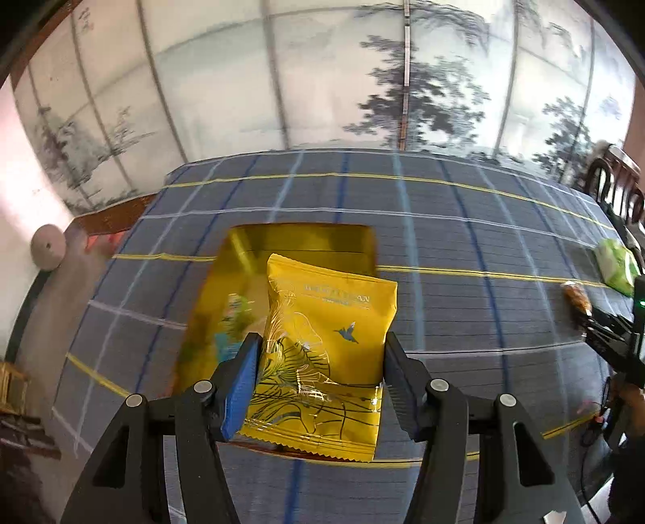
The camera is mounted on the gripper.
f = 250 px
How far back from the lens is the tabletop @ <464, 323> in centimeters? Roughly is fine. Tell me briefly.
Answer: Maybe 24 cm.
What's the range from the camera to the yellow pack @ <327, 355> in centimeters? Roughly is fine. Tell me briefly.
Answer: Estimated at 10 cm.
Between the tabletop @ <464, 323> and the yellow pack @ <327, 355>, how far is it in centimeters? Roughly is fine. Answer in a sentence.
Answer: The distance is about 21 cm.
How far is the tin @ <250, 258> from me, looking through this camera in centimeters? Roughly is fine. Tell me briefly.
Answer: 32 cm, roughly.
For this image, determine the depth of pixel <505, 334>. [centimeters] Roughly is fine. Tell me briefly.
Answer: Roughly 22 cm from the viewpoint.
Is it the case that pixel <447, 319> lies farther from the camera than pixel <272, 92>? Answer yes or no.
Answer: No.
